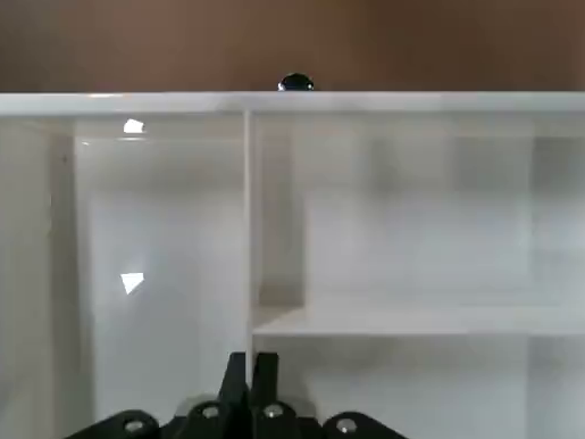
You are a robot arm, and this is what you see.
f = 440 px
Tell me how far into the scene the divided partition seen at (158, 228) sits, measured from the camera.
~0.163 m
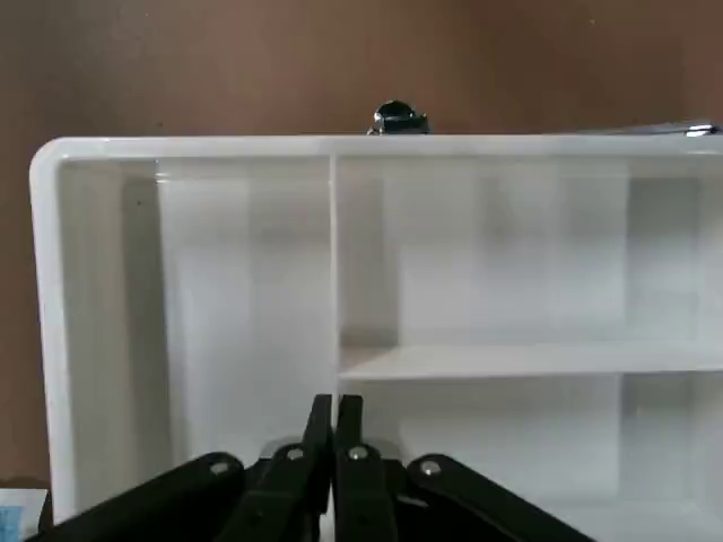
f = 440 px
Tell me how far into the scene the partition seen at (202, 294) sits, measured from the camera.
~0.160 m
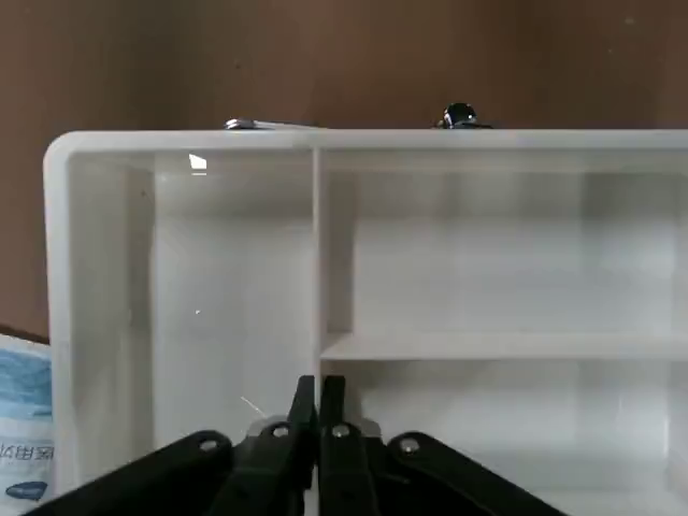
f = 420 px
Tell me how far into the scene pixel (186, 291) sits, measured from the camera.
~0.166 m
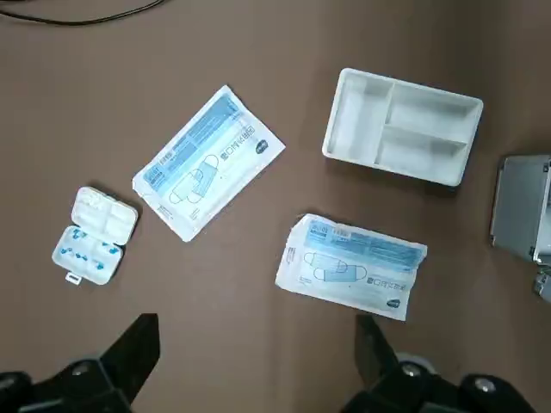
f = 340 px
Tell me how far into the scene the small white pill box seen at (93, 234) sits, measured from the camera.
~0.598 m
